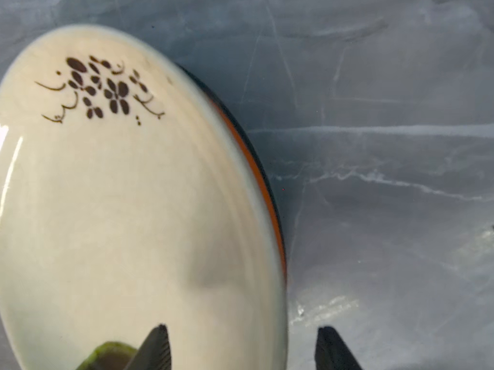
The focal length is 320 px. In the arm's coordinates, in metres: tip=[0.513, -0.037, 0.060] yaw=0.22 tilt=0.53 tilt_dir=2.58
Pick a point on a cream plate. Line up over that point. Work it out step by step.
Cream plate: at (129, 227)
Spot straight below the gripper: (285, 276)
Gap right in the picture ≈ -0.067 m
Gap up in the picture ≈ 0.017 m
Picture right, in the arm's axes = (cos(yaw), sin(yaw)) = (cos(0.22), sin(0.22)) = (0.976, 0.218)
Picture up, in the arm's axes = (-sin(yaw), cos(yaw)) = (-0.218, 0.976)
Move = gap right * picture right + gap up * picture up = -0.067 * (0.976, 0.218) + 0.017 * (-0.218, 0.976) = (-0.069, 0.002) m
Target = tip + move = (0.513, -0.037) + (-0.069, 0.002) = (0.444, -0.035) m
Distance to move = sqrt((-0.069)^2 + 0.002^2) = 0.069 m
Lined up before moving (within 0.02 m)? 0.069 >= 0.02, so no
